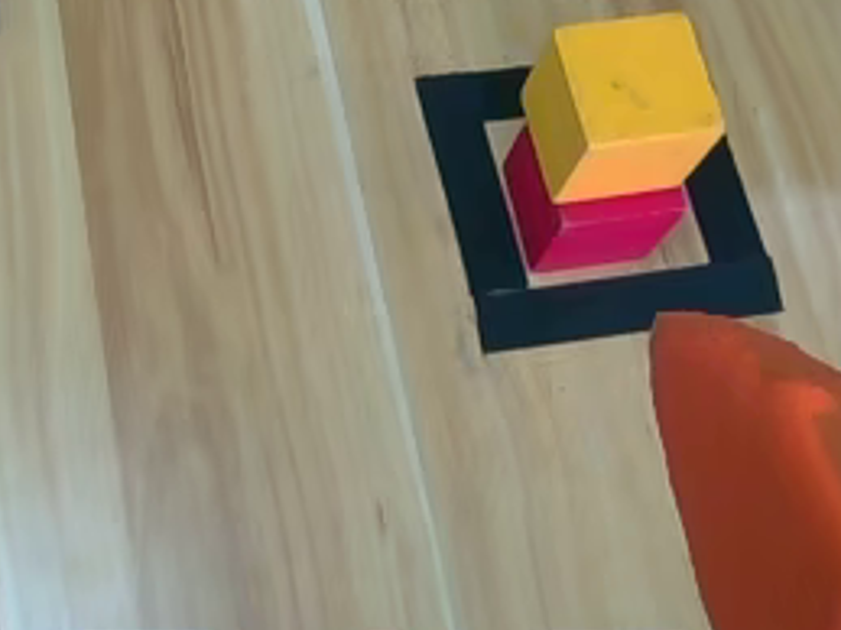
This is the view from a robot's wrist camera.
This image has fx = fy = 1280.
The yellow block at (618, 102) has a width of 5.2 centimeters.
